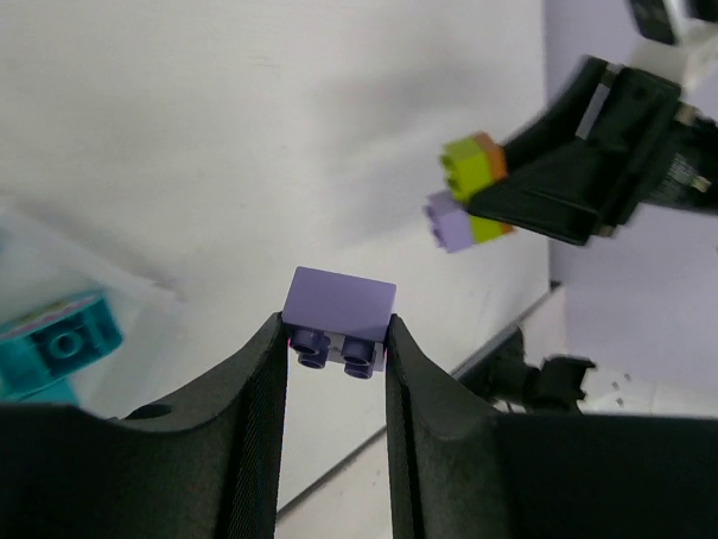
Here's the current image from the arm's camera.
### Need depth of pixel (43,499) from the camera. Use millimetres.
37 mm

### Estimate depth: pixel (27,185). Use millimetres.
265 mm

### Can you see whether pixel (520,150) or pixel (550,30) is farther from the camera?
Pixel (550,30)

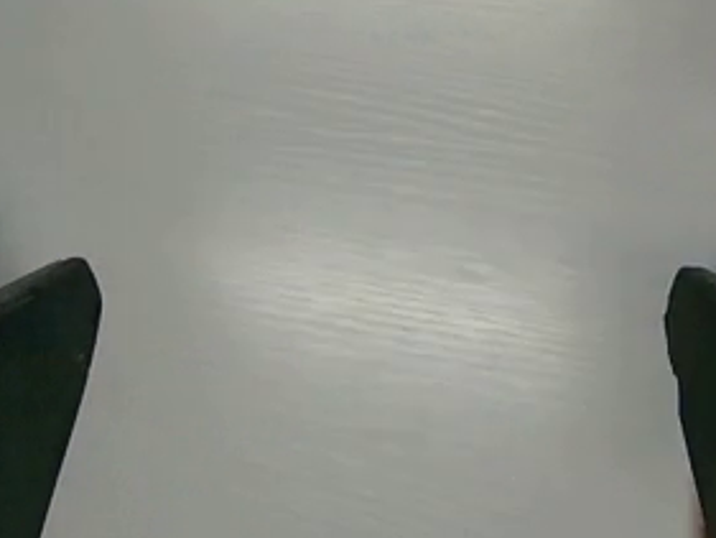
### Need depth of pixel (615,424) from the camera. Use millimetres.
307 mm

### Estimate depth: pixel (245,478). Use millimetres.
366 mm

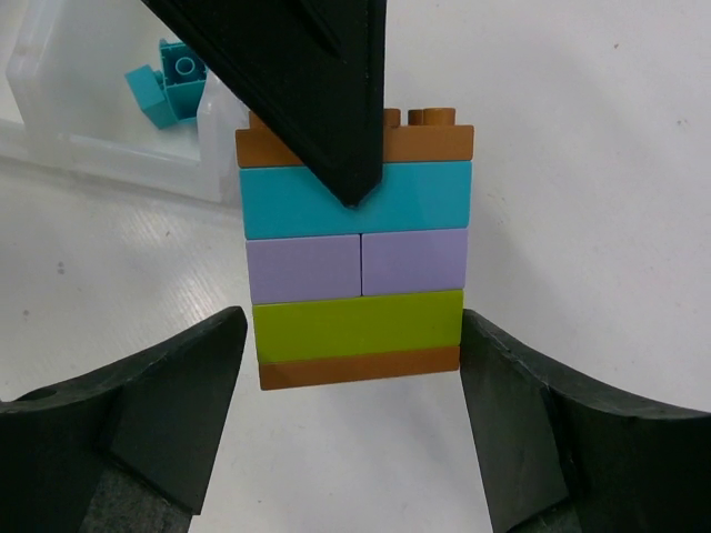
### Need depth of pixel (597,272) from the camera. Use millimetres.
326 mm

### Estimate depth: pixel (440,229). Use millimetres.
123 mm

